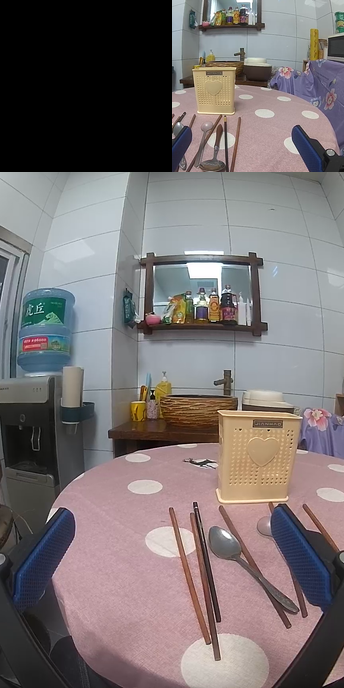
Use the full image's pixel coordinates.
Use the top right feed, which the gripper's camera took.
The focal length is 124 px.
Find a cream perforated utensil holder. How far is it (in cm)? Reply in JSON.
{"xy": [215, 89], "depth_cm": 39.2}
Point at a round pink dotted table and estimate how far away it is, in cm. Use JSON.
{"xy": [271, 162], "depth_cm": 21.2}
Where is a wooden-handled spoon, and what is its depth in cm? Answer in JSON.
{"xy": [214, 164], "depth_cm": 18.5}
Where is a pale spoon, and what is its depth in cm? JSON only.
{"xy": [206, 125], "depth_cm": 32.3}
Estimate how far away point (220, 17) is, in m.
1.218
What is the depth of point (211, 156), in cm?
22.7
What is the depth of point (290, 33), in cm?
128.0
